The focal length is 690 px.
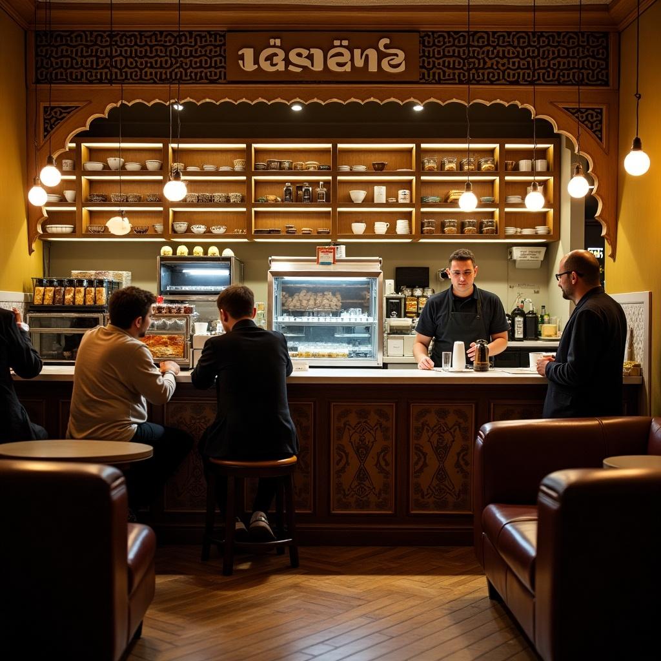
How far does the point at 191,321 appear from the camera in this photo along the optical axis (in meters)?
4.85

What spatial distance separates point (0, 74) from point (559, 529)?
5.08m

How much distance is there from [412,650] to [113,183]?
6320 millimetres

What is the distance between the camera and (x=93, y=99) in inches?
221

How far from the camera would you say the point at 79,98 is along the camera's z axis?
5.62 meters

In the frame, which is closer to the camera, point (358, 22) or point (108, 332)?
point (108, 332)

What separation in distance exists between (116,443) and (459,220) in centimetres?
530

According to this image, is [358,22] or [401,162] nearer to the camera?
[358,22]

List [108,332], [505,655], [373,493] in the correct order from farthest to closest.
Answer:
1. [373,493]
2. [108,332]
3. [505,655]

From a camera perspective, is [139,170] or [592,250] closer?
[139,170]

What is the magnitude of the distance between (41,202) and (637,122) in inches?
175

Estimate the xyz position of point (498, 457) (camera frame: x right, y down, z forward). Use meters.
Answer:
(0.82, 0.62, 3.35)

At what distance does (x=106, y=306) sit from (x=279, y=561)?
3773 millimetres

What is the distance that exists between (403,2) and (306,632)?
4560mm

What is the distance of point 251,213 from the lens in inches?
289

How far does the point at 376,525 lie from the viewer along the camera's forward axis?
14.0 ft

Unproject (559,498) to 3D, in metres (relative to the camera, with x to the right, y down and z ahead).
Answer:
(0.75, 0.55, 2.27)

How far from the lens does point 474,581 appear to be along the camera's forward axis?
367 cm

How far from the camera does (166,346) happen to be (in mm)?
4793

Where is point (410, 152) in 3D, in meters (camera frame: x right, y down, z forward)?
(0.88, -1.97, 7.62)

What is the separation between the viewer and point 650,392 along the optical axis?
4469mm

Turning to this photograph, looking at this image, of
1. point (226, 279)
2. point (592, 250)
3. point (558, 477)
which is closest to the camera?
point (558, 477)

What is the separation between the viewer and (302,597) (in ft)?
11.2
